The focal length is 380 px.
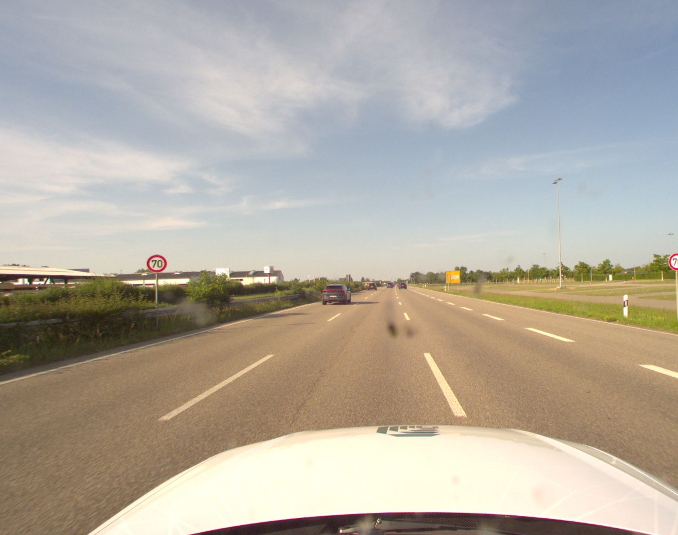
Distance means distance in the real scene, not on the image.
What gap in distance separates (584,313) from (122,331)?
56.9 ft

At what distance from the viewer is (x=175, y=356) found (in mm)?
8934

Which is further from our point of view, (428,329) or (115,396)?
(428,329)

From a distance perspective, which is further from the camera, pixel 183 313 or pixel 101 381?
pixel 183 313

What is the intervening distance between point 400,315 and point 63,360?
13022 mm

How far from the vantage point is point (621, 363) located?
20.2ft

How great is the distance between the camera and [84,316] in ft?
36.2

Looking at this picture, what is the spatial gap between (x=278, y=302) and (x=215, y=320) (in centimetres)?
997

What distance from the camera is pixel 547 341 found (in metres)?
8.78

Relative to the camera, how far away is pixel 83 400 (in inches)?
227

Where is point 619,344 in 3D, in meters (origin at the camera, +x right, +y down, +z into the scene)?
(6.81, 1.84, 8.13)

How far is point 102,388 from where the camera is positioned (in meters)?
6.34

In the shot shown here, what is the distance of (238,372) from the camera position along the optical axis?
7088 millimetres

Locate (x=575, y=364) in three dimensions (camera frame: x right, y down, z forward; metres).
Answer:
(4.34, 1.76, 6.24)

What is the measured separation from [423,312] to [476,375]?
1393cm

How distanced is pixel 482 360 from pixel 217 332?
9.03 m

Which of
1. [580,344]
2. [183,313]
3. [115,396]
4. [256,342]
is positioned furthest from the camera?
[183,313]

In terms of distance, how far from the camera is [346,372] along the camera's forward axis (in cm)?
663

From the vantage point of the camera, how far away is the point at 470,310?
2072 cm

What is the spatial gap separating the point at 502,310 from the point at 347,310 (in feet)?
29.8

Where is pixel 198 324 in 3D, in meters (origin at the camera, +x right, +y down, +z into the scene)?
(-4.88, 2.07, 14.66)

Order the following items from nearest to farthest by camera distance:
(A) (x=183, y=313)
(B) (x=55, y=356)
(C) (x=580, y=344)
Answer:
(C) (x=580, y=344), (B) (x=55, y=356), (A) (x=183, y=313)

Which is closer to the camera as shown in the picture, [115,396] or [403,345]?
[115,396]
